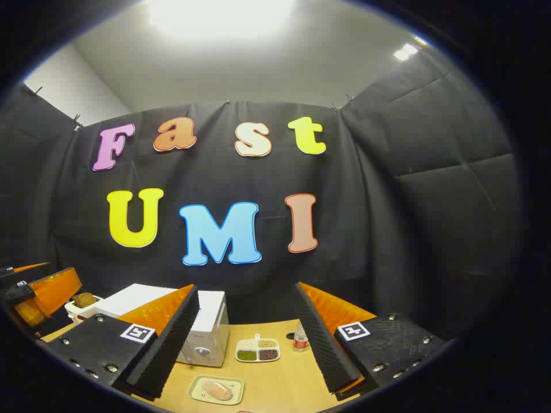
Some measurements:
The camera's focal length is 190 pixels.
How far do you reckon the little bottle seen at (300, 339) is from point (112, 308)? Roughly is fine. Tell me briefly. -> About 647 millimeters, straight-line.
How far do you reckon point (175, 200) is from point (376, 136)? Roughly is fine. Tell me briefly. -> About 1043 millimeters, straight-line.
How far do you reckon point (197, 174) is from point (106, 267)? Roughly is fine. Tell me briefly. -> About 751 millimeters, straight-line.
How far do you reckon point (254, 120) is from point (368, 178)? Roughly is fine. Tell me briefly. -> About 713 millimeters, straight-line.
